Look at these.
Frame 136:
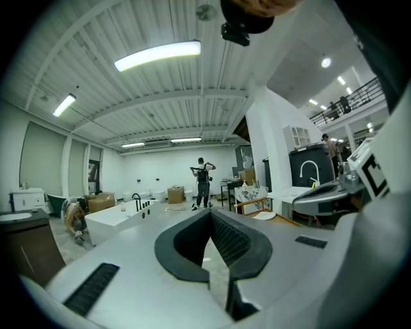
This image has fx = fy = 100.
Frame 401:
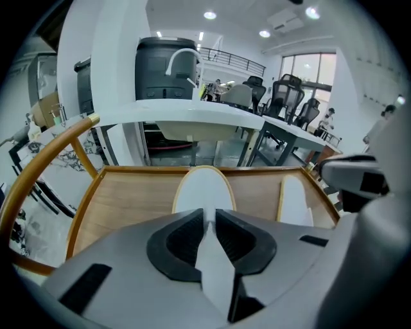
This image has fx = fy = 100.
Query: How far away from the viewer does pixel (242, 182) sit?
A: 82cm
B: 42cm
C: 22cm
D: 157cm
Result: C
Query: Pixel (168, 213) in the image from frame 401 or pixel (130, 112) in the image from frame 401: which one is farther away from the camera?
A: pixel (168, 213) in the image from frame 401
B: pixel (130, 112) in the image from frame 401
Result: B
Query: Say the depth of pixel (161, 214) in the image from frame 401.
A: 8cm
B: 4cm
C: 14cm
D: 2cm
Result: C
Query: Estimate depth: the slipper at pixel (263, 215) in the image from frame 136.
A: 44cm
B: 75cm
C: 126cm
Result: B
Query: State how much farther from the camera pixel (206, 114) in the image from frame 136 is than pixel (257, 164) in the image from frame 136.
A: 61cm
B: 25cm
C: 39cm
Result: A
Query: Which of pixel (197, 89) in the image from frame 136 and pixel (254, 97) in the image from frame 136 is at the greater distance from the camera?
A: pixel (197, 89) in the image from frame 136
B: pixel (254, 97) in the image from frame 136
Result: A
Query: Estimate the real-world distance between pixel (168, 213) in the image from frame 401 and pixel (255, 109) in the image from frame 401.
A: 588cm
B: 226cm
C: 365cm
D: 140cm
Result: B
